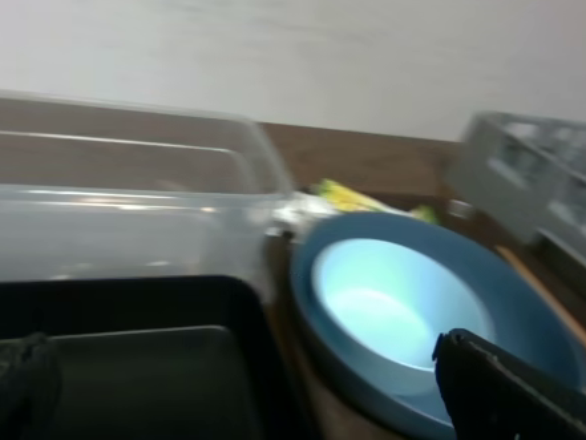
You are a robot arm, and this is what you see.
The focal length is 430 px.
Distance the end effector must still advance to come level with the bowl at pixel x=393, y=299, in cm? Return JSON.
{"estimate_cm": 20.3}
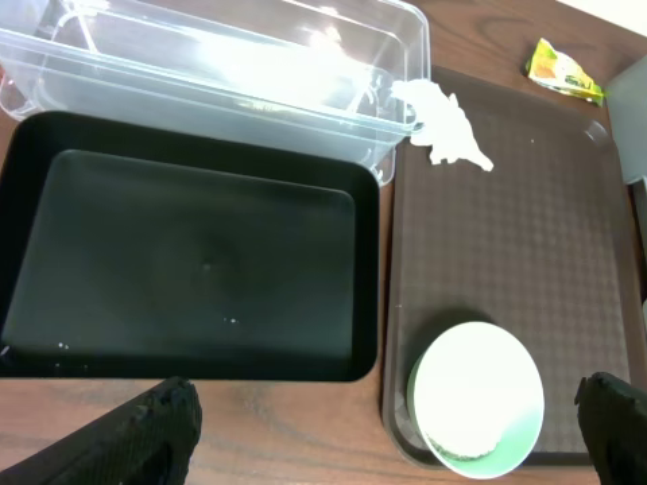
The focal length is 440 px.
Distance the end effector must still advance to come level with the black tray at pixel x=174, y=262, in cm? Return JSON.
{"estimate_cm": 23.5}
